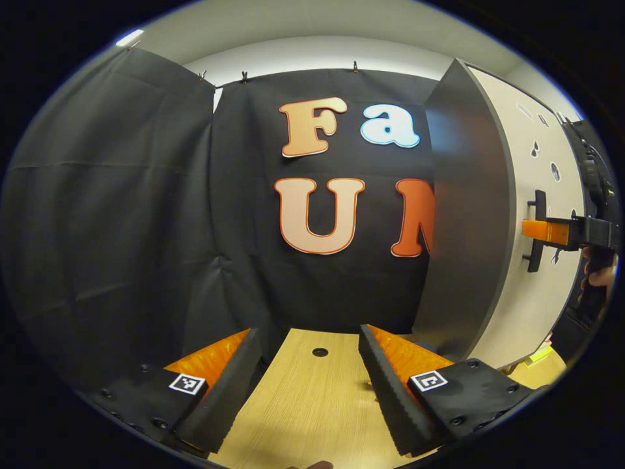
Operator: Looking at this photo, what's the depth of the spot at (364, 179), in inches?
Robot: 30.5
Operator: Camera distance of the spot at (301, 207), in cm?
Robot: 82.9
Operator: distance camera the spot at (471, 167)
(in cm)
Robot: 34.1
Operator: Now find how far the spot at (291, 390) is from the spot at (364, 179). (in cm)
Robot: 88.5
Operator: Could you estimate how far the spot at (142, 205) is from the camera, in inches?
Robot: 20.4
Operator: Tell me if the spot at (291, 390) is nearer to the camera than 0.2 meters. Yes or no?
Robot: no
